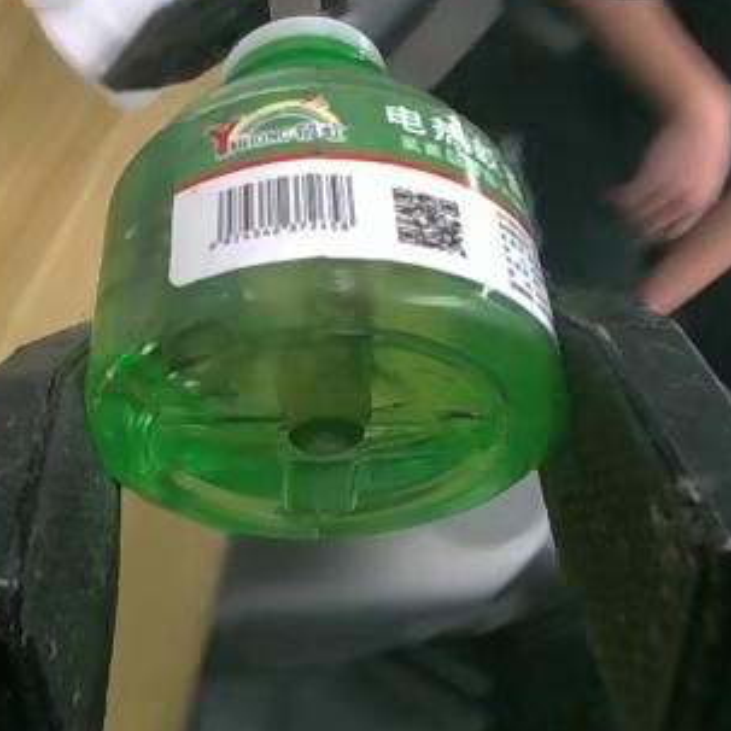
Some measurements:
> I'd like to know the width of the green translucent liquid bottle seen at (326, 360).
About 3.8 cm.
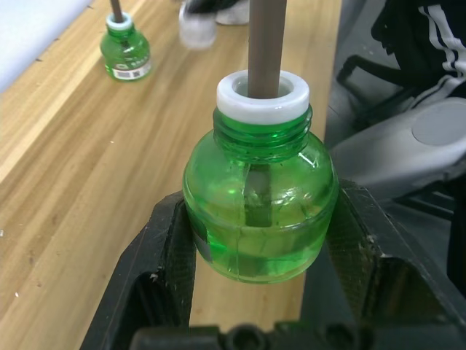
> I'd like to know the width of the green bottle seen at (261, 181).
About 4.2 cm.
